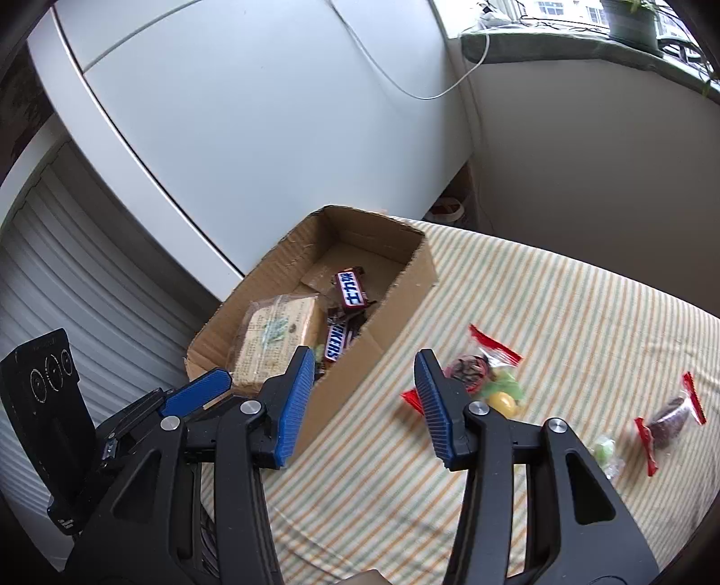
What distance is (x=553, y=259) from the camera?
0.223 metres

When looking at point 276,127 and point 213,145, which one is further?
point 276,127

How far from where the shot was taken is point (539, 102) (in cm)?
37.7

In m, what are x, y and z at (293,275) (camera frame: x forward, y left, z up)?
(0.332, 0.082, 0.012)

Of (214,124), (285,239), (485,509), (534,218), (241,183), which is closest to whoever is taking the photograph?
(485,509)

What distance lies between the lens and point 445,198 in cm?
68.1

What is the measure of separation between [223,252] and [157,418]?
190 millimetres

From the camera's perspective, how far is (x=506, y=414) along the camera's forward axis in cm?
15.9

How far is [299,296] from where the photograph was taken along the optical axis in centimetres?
27.7

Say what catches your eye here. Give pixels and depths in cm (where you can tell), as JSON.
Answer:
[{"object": "yellow round candy", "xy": [503, 402], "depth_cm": 16.2}, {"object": "pale green candy", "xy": [605, 450]}, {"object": "striped bed cover", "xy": [562, 293], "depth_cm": 20.1}]

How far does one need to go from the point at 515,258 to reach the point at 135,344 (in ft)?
1.734

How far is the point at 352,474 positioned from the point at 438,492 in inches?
2.74

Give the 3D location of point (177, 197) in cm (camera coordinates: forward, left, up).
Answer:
(21.9, 18.0, 8.6)

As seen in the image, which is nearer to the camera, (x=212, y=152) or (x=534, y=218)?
(x=212, y=152)

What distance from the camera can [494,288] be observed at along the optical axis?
23.7cm

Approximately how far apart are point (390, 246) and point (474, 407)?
232 millimetres

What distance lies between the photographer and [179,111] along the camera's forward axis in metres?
0.185

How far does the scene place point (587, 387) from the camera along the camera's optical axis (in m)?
0.147
